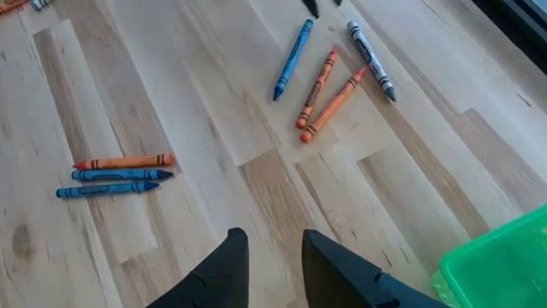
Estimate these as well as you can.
If the gripper moved left, as seen from its wrist camera, would that carry it toward the grey crayon seen at column 361, row 42? Answer in JSON.
=> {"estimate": "no"}
In the camera's view, which direction should the gripper travel to get farther from the grey crayon seen at column 361, row 42, left or right? Answer in JSON.
=> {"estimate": "left"}
